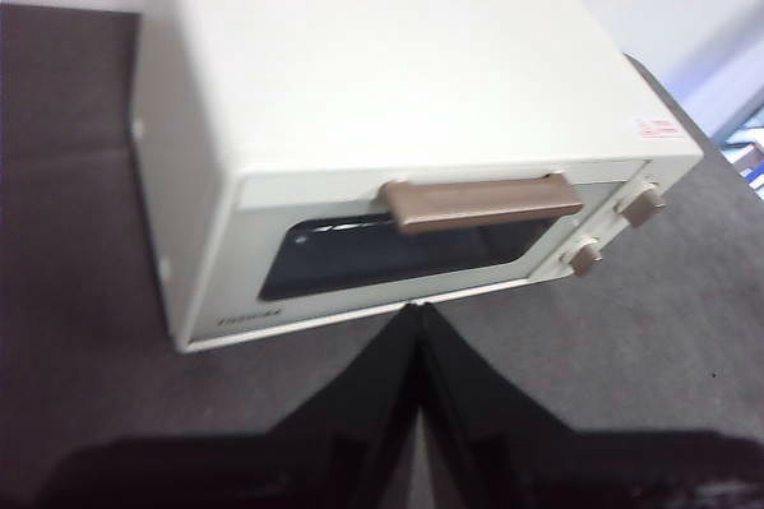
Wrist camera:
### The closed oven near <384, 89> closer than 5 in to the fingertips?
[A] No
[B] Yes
A

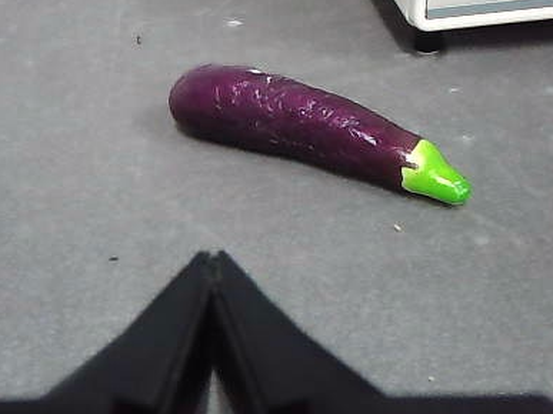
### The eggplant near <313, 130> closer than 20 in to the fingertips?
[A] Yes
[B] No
A

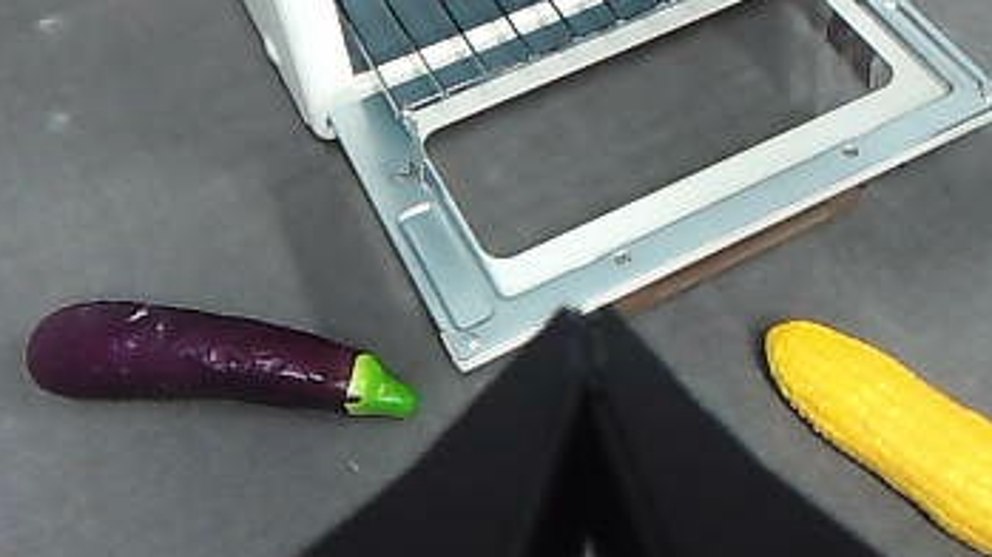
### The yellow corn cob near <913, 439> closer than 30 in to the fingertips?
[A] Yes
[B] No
A

